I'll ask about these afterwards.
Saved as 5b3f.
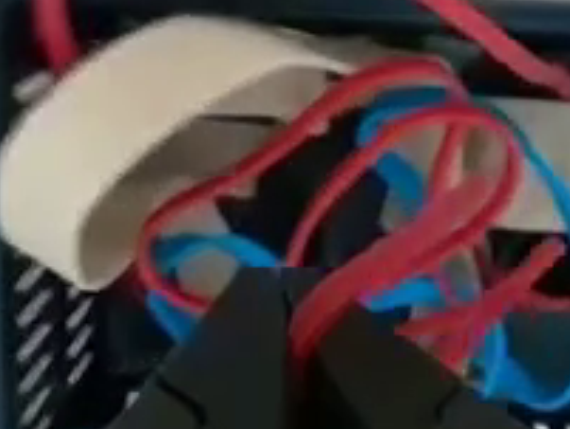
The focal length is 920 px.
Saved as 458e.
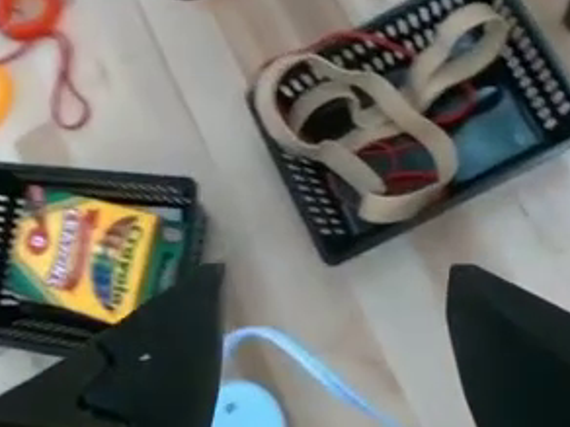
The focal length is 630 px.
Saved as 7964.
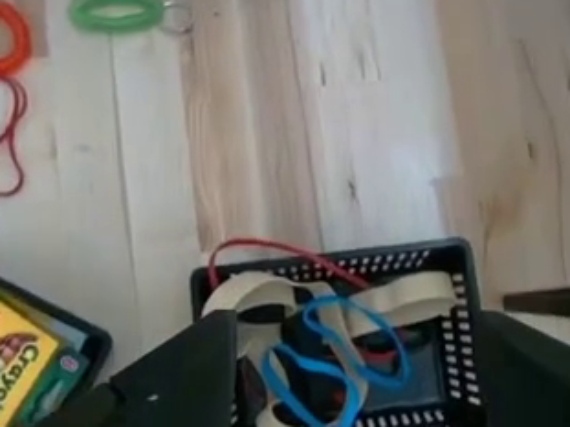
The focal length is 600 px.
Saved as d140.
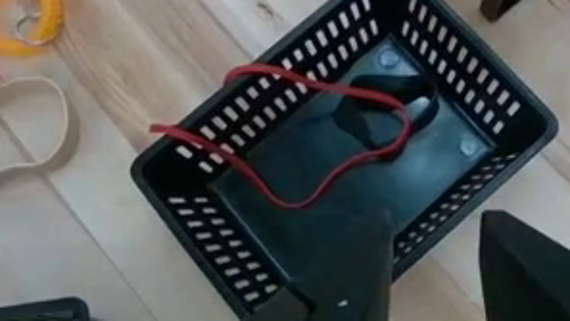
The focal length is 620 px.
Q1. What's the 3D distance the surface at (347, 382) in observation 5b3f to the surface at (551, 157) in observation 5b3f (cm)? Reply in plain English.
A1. ~10.1 cm

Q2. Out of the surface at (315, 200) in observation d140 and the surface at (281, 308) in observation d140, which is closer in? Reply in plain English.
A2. The surface at (281, 308) in observation d140, it seems.

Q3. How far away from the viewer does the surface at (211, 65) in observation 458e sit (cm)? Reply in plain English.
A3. 42.9 cm.

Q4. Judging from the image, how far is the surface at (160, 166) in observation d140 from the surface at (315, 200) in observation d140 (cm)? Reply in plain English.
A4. Looks like 7.8 cm.

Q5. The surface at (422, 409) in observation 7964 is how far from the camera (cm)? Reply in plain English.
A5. Somewhere near 35.6 cm.

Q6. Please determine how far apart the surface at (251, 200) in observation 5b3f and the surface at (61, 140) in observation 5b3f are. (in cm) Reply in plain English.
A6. Roughly 6.7 cm.

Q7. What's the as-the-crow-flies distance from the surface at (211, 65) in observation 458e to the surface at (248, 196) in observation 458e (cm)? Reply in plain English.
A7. About 9.5 cm.

